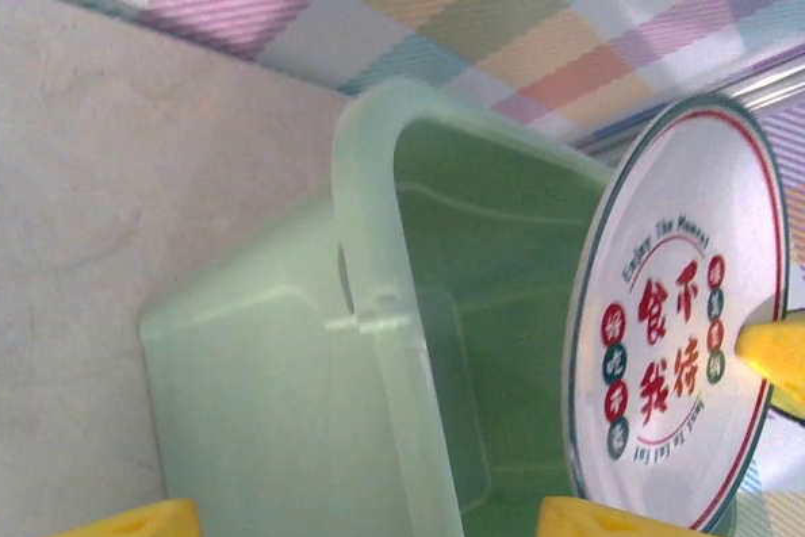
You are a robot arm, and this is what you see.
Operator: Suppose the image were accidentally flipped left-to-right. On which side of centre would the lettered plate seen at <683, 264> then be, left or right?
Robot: left
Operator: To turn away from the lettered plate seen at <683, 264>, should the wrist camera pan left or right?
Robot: left
